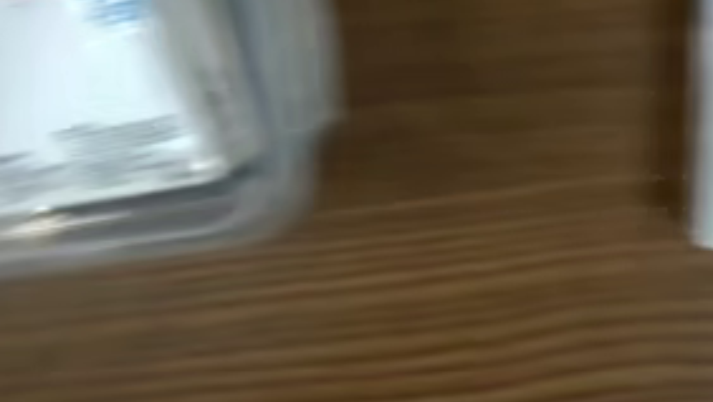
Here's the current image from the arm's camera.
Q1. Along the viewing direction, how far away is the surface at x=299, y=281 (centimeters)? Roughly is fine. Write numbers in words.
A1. Thirty-one centimetres

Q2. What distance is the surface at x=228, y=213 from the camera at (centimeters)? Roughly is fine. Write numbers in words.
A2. Thirty-one centimetres

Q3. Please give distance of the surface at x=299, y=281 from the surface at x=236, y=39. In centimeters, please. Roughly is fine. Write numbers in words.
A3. Eleven centimetres

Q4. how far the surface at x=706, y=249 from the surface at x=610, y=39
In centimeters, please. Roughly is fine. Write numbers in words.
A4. Eight centimetres

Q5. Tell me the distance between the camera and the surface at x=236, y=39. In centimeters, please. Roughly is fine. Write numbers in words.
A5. Twenty-two centimetres

